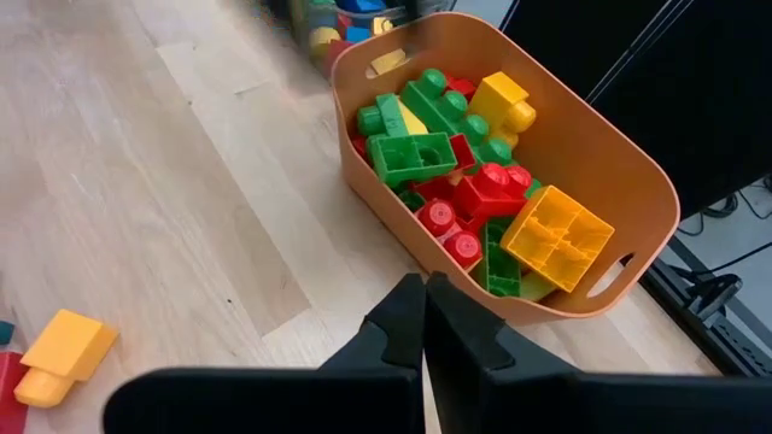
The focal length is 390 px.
<question>Looking at the picture, what's the actual width of the green brick at (411,157)? Answer in a sentence.</question>
<answer>The green brick at (411,157) is roughly 0.037 m across.</answer>
<question>Wider than 0.09 m? I mean the long yellow block at (65,355). True or false?</question>
<answer>False.</answer>
<question>From the camera, how far is the red block at (480,194)? Answer in a sentence.</question>
<answer>The red block at (480,194) sits 0.329 m from the camera.</answer>
<question>What depth would a depth sensor at the camera report for the green brick at (411,157)? Answer in a sentence.</question>
<answer>By my estimate, the green brick at (411,157) is 0.322 m from the camera.</answer>
